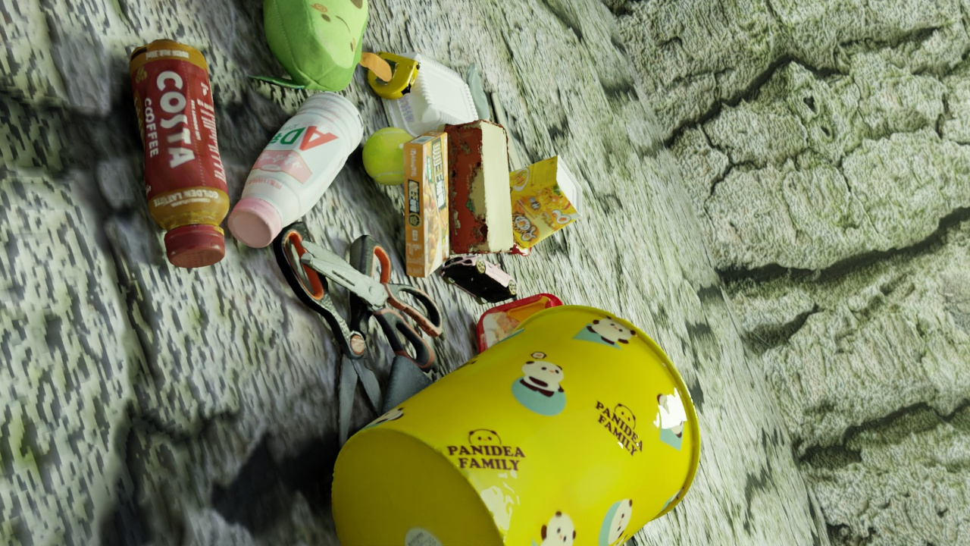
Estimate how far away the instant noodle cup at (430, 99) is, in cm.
94.9
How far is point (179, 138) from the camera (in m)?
0.505
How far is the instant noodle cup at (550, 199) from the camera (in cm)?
103.7
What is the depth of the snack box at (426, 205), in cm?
78.8
